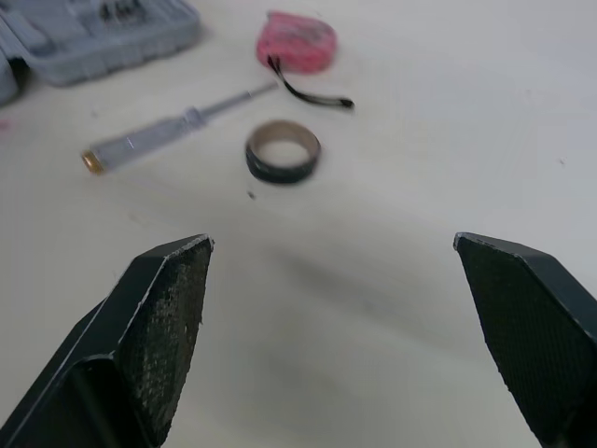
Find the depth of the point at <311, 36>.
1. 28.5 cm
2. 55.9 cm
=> 1.
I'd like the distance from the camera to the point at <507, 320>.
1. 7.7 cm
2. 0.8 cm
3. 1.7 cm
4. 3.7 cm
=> 1.
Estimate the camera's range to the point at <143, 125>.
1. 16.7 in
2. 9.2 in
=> 2.
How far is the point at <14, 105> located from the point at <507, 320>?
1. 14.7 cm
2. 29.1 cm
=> 2.
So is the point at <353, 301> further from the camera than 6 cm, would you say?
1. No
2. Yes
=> 2.
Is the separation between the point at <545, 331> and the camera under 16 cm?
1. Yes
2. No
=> 1.
